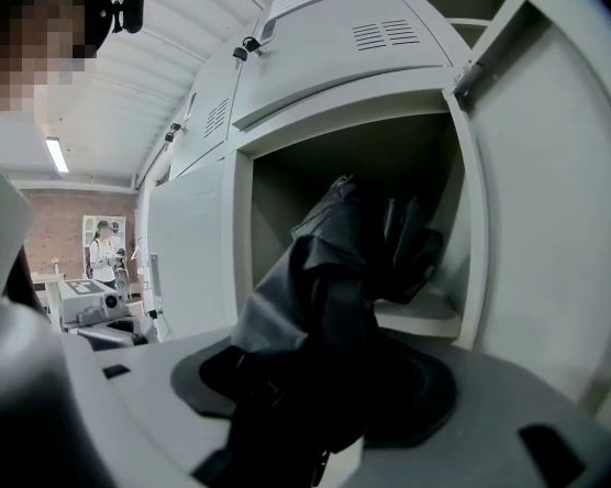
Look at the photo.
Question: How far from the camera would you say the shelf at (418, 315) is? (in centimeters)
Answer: The shelf at (418, 315) sits about 14.8 cm away.

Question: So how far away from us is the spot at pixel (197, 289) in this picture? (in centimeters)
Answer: 24.8 cm.

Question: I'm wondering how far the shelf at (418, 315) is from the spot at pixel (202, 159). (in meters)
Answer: Just about 0.401 m.

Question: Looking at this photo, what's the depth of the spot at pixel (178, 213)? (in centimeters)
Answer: Roughly 26.3 cm from the viewpoint.

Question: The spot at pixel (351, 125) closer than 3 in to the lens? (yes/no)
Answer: no

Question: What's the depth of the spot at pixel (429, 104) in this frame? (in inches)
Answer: Maybe 4.0 in.

